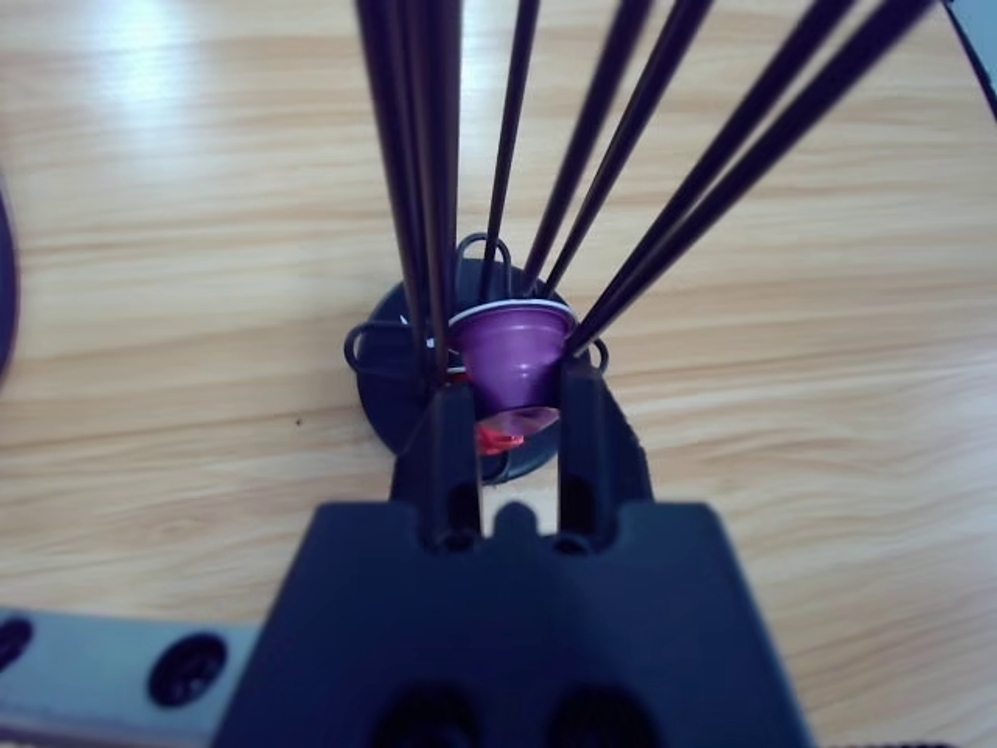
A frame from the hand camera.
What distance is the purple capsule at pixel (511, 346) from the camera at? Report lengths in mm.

121 mm

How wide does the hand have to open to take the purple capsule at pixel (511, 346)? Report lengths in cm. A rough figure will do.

3 cm

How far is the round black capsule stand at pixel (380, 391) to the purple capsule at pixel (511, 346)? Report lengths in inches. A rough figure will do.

4 in

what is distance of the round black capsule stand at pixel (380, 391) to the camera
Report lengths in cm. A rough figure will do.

22 cm

